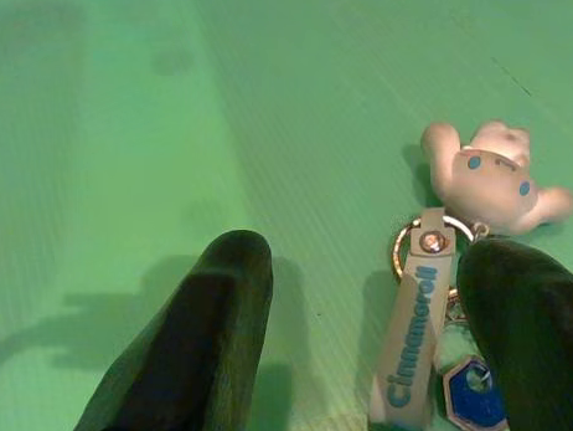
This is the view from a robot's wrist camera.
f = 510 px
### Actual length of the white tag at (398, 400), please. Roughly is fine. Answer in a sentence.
End to end, the white tag at (398, 400) spans about 6 cm.

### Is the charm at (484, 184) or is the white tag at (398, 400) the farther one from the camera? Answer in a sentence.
When the charm at (484, 184) and the white tag at (398, 400) are compared by camera distance, the farther is the charm.

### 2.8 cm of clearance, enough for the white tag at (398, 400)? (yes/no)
Yes.

